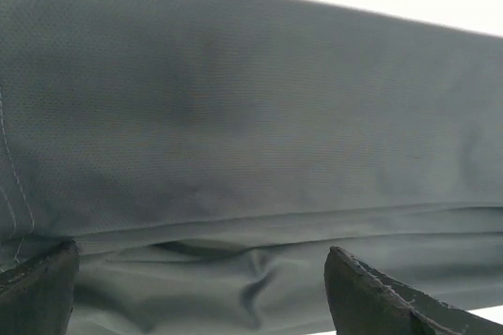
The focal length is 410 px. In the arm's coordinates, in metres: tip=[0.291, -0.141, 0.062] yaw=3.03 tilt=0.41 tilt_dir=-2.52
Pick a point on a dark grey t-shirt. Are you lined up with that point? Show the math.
Dark grey t-shirt: at (242, 128)
Spot straight below the gripper: (177, 194)
Offset right in the image ≈ 0.029 m
Offset up in the image ≈ 0.028 m
Image right, in the arm's axes = (cos(yaw), sin(yaw)) = (cos(3.03), sin(3.03)) = (-0.994, 0.111)
Image up, in the arm's axes = (-sin(yaw), cos(yaw)) = (-0.111, -0.994)
Move = offset right · image right + offset up · image up = 0.029 · (-0.994, 0.111) + 0.028 · (-0.111, -0.994) = (-0.032, -0.025) m
Target = tip + move = (0.291, -0.141) + (-0.032, -0.025) = (0.259, -0.166) m
Distance to move = √((-0.032)² + (-0.025)²) = 0.041 m
Lined up (within 0.02 m)? 0.041 ≥ 0.02, so no
